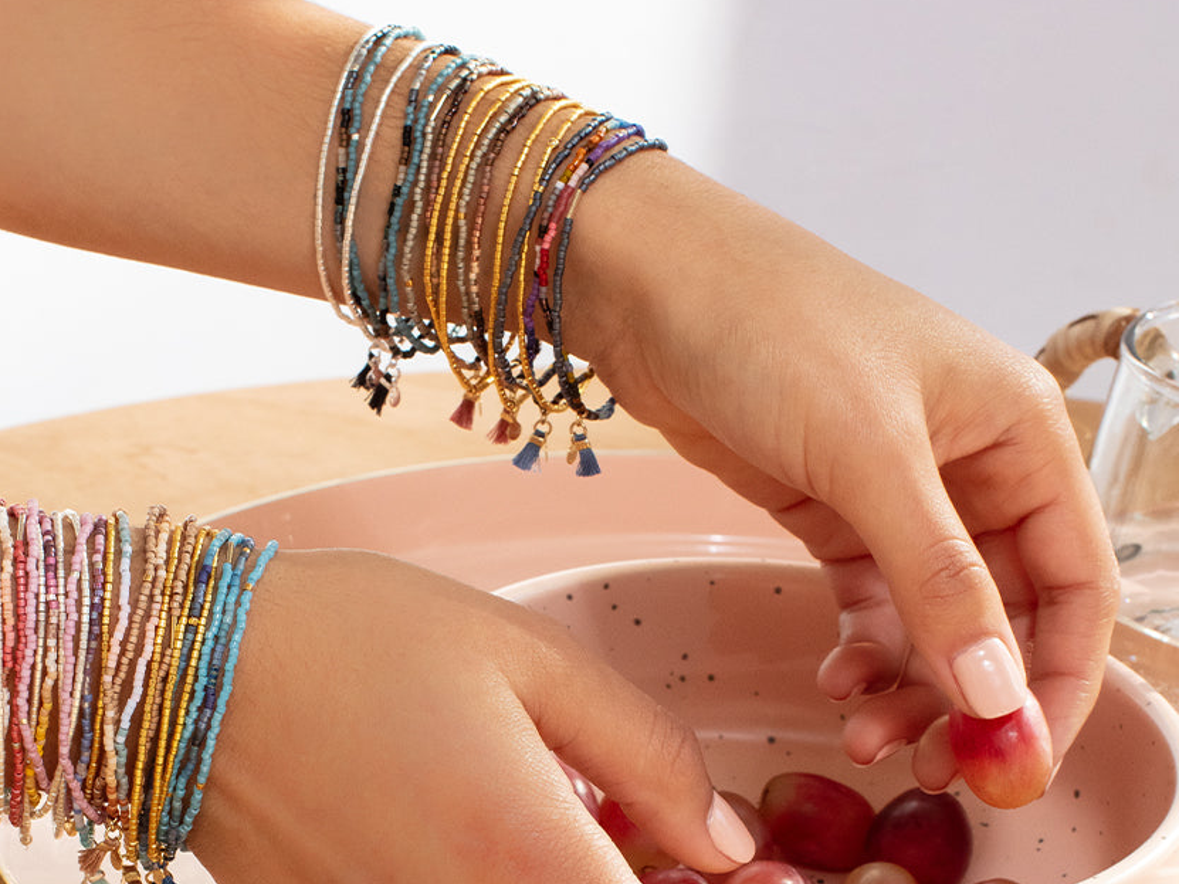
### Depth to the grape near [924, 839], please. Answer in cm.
about 48.2 centimeters

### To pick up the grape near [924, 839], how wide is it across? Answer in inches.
about 0.7 inches

